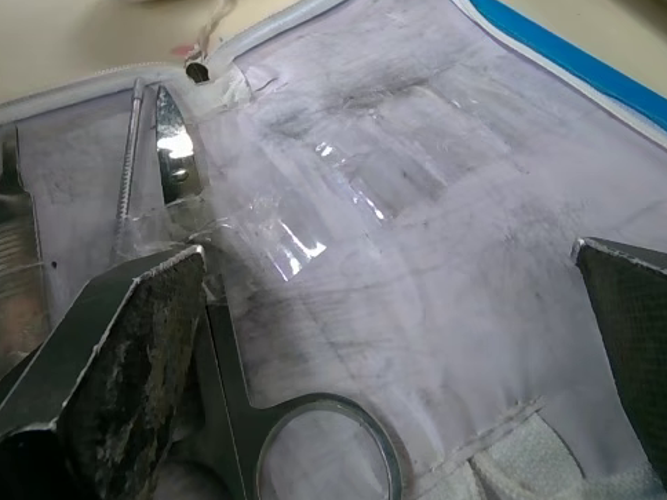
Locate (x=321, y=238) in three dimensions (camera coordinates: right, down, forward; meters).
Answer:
(-0.002, -0.002, 0.112)

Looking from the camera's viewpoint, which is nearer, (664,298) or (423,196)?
(664,298)

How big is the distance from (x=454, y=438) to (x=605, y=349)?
0.029 meters

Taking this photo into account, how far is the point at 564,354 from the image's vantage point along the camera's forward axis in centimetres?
9.2

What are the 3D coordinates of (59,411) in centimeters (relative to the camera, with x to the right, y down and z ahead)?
(-2.8, 1.6, 5.5)

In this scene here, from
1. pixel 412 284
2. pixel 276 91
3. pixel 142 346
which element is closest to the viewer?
pixel 142 346

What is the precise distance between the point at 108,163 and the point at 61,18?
102 mm

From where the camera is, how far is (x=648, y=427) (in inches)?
3.08

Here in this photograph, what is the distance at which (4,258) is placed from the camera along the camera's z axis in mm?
111

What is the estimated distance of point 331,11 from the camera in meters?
0.162

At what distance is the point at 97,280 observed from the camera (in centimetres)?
7.9

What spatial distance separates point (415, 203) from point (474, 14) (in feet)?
0.246

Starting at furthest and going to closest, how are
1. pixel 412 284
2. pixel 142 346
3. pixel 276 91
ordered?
1. pixel 276 91
2. pixel 412 284
3. pixel 142 346

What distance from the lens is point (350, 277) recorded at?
0.107 metres

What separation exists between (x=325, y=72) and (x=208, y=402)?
9.2 centimetres

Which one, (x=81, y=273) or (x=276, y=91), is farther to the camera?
(x=276, y=91)

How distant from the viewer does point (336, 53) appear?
149 millimetres

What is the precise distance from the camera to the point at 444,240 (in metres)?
0.109

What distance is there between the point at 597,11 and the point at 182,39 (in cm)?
12.8

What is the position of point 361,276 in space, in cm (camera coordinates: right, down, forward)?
(0.6, 0.5, 10.6)

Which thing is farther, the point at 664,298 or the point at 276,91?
the point at 276,91

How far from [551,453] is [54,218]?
109 mm

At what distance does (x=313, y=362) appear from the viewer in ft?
0.321
